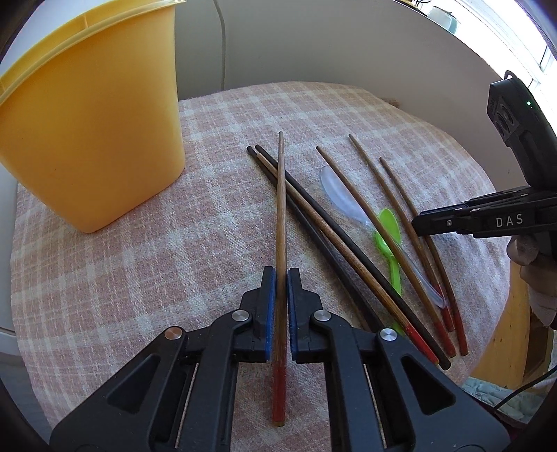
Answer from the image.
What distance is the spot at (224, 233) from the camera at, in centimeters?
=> I'd estimate 14.3 cm.
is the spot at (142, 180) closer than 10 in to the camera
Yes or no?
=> Yes.
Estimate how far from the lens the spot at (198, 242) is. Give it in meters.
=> Depth: 0.137 m.
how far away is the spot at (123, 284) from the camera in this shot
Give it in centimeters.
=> 11.3 cm.
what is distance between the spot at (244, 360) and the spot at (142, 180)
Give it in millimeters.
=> They're about 130 mm apart.
